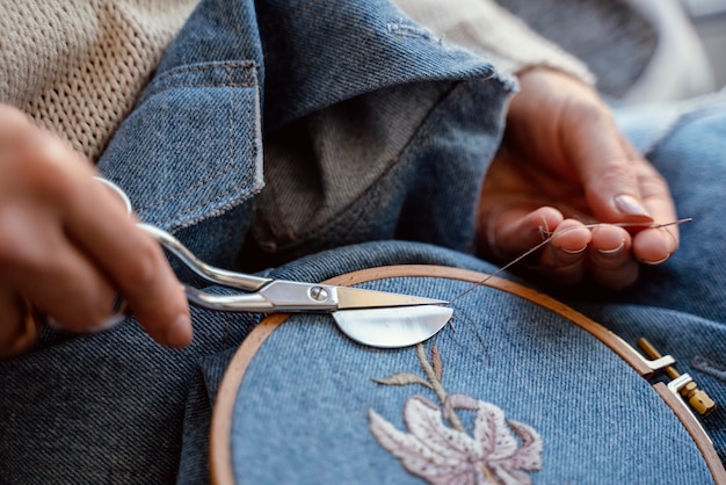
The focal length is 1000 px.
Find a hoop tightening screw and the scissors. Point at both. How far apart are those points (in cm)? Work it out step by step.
Hoop tightening screw: at (688, 389), depth: about 35.7 cm
Scissors: at (309, 296), depth: about 32.6 cm
Offset in the image plane: about 13.9 cm
Depth offset = 35.7 - 32.6 = 3.1 cm
Distance = sqrt(offset in the image plane^2 + depth offset^2) = sqrt(13.9^2 + 3.1^2) = 14.2 cm
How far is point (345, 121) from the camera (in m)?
0.404
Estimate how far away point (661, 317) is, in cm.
38.9
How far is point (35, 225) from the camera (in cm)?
26.3
